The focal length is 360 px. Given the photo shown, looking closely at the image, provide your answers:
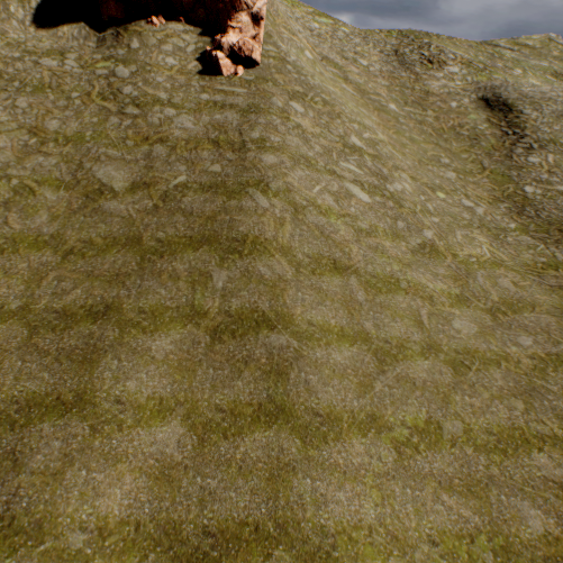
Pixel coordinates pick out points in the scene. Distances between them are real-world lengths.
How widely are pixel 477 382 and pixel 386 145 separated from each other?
51.9ft

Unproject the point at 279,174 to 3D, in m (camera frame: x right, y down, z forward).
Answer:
(-0.15, -5.00, 16.82)

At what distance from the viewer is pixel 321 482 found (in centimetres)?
1007

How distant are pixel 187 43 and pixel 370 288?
63.8 feet

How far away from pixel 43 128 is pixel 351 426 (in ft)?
62.7

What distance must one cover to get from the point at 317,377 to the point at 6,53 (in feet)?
77.0

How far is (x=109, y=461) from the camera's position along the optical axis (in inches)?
376

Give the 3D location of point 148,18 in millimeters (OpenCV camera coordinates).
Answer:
(-8478, -16725, 22396)

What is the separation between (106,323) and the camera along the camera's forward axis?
1189cm

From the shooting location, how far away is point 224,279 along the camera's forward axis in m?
13.3

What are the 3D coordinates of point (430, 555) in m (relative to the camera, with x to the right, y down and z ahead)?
(3.90, 7.20, 9.69)

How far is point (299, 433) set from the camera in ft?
35.5

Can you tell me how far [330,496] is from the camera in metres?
9.90

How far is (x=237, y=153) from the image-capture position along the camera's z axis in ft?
56.3

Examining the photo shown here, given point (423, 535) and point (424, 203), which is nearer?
point (423, 535)

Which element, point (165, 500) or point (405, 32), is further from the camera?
point (405, 32)

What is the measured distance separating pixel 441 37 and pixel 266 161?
137 feet

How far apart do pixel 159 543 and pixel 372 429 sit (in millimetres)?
6724

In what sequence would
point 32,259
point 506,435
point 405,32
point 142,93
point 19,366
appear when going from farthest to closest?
point 405,32 → point 142,93 → point 32,259 → point 506,435 → point 19,366

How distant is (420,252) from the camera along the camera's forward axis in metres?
18.1

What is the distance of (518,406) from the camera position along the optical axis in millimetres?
13277

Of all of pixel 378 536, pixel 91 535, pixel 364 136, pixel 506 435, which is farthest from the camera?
pixel 364 136

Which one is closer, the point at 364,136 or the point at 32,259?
the point at 32,259
